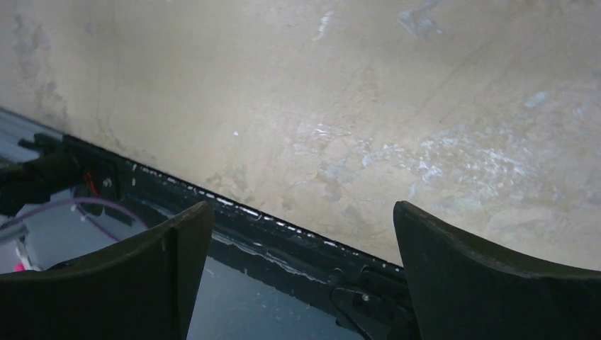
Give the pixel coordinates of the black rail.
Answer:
[284, 227]

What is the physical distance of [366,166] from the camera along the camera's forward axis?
32.0cm

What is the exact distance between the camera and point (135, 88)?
413mm

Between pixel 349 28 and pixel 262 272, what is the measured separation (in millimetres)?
331

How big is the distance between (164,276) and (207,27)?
1.019ft

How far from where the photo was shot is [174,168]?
0.441 meters

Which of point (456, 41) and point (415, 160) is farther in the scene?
point (415, 160)

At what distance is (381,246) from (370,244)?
13mm

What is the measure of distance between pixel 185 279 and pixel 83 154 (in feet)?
1.694

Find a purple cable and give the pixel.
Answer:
(83, 201)

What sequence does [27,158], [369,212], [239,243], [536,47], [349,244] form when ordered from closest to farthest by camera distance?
1. [536,47]
2. [369,212]
3. [349,244]
4. [239,243]
5. [27,158]

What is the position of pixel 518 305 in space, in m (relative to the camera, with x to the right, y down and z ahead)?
(0.043, 0.027, 0.062)

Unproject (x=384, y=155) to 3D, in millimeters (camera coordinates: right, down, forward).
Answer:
(78, -20, 307)

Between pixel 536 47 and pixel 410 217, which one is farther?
pixel 536 47

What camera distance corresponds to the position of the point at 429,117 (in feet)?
0.907

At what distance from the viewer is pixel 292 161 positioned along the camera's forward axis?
35.5cm

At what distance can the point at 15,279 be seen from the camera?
4.9cm

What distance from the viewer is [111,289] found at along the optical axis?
0.071m

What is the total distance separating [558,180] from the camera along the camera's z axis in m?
0.254
